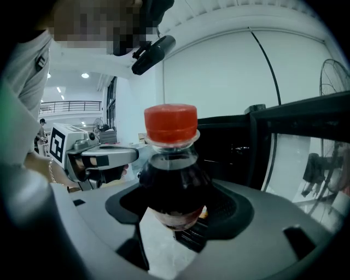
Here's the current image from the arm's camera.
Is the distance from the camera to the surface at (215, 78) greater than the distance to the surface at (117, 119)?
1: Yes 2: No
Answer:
2: No
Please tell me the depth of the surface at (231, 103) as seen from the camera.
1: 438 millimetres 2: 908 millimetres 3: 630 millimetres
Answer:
2: 908 millimetres
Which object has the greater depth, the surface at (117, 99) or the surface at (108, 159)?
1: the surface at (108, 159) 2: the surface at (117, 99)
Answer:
2: the surface at (117, 99)
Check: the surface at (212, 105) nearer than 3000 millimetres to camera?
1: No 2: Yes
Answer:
2: Yes
